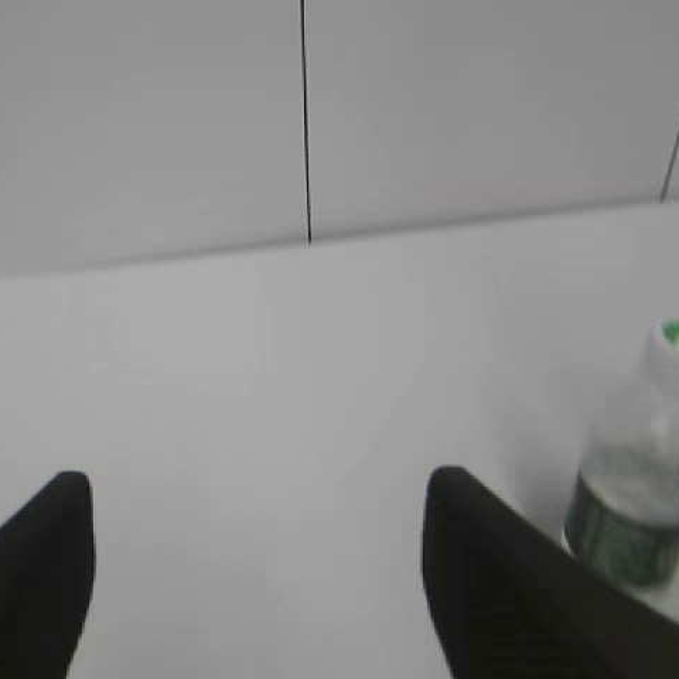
Distance from the jaw tips to the bottle at pixel [631, 515] along the approach axis? Give it in cm.

about 19.9 centimetres

Relative to where the hand is now, is the bottle at pixel [631, 515] left or right?

right

